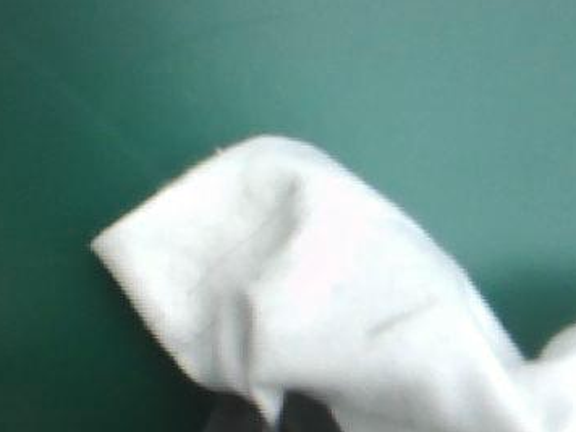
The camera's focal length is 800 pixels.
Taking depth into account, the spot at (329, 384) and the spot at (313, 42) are 55 millimetres apart.
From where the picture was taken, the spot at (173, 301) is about 124 millimetres away.
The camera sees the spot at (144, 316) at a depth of 125 millimetres.
